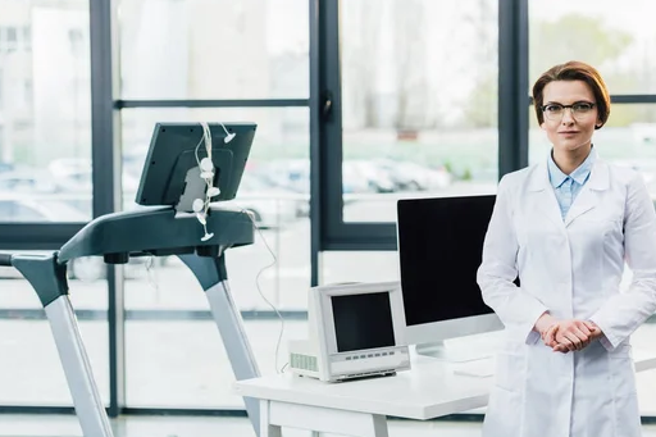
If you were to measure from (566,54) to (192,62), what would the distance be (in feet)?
5.36

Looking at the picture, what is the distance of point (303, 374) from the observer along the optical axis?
8.63 feet

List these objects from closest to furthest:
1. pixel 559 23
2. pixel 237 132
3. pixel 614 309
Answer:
pixel 614 309, pixel 237 132, pixel 559 23

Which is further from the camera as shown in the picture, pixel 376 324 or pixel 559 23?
pixel 559 23

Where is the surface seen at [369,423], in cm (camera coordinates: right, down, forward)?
(9, 45, 240)

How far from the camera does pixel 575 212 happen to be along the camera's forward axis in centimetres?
240

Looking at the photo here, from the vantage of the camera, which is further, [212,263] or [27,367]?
[27,367]

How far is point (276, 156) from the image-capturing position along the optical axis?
4870mm

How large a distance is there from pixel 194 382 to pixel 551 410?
9.31 feet

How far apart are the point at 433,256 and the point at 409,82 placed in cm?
185

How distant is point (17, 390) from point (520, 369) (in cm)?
325

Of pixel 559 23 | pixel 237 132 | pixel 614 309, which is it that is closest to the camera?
pixel 614 309

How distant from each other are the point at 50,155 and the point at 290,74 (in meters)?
1.16

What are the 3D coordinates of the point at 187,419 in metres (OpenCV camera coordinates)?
(-0.62, 0.89, 4.86)

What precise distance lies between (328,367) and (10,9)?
10.1 ft

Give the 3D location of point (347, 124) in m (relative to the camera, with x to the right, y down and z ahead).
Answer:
(0.09, -0.41, 4.81)

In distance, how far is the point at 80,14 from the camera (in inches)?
193

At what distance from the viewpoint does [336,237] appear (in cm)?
483

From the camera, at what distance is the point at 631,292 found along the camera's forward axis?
2.38 metres

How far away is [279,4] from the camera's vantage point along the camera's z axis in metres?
4.81

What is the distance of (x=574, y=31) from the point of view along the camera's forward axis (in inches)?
184

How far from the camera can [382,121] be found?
4809 millimetres

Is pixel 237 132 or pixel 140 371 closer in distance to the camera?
pixel 237 132
